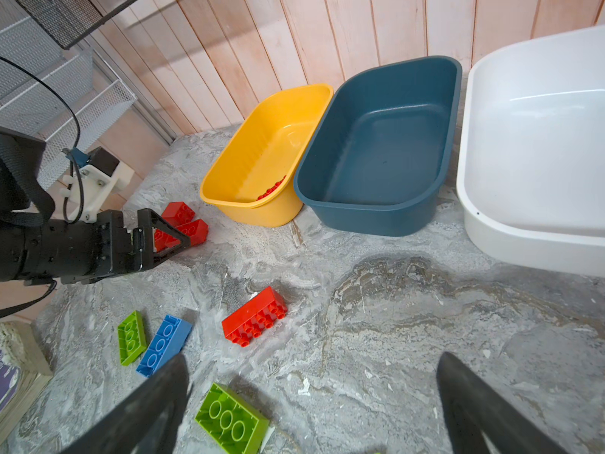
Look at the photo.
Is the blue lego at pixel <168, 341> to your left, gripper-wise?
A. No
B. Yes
B.
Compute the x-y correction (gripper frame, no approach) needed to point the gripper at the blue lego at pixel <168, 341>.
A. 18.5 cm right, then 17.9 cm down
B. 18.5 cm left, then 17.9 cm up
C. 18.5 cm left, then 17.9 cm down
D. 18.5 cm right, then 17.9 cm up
C.
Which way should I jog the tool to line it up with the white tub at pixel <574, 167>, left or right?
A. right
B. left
A.
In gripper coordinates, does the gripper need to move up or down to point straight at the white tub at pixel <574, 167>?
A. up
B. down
A.
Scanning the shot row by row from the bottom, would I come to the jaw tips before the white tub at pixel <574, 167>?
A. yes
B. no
A.
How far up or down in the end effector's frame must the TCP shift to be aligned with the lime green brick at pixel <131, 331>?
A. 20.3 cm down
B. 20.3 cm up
A.
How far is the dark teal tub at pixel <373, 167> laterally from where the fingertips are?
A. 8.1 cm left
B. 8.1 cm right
B.
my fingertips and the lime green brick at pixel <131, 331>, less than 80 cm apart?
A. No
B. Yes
B.
